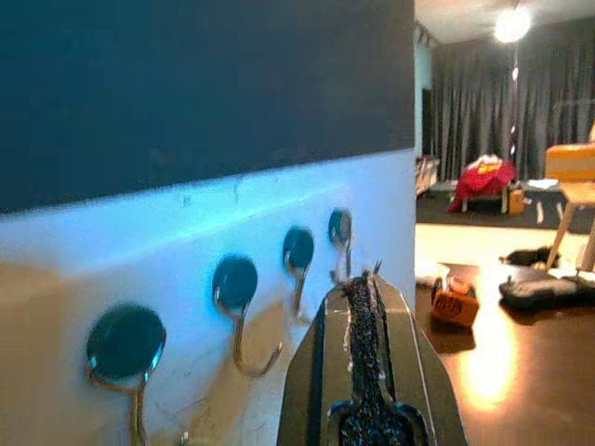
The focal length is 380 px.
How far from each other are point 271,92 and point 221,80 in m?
0.031

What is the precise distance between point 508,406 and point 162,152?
1.913ft

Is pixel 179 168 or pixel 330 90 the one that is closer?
pixel 179 168

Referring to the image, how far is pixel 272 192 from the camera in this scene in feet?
0.553

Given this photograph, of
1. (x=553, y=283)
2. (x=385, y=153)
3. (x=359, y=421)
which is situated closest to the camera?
(x=359, y=421)

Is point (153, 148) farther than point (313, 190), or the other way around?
point (313, 190)

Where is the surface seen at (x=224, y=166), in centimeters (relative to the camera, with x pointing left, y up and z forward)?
(2.9, 2.1, 14.3)

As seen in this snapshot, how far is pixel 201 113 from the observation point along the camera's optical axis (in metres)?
0.135

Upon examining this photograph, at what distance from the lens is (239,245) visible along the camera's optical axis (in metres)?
0.146

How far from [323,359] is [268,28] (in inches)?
5.73

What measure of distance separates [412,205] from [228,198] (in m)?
0.268

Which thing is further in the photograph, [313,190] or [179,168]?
[313,190]

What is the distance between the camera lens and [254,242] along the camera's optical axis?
6.07 inches

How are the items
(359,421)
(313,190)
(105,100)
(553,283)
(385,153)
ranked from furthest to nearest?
(553,283), (385,153), (313,190), (105,100), (359,421)

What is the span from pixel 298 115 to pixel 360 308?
125 millimetres

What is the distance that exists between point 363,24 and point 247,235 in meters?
0.179

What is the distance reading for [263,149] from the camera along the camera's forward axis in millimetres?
164

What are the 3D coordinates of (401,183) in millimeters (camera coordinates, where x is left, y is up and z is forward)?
(-89, 35, 338)

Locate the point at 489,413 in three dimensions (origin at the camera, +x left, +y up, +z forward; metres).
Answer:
(-0.253, -0.256, 0.505)

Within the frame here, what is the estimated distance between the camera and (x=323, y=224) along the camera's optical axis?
211 millimetres

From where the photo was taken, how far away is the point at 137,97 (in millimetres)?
114

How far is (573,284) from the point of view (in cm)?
78.2

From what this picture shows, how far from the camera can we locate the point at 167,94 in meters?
0.123
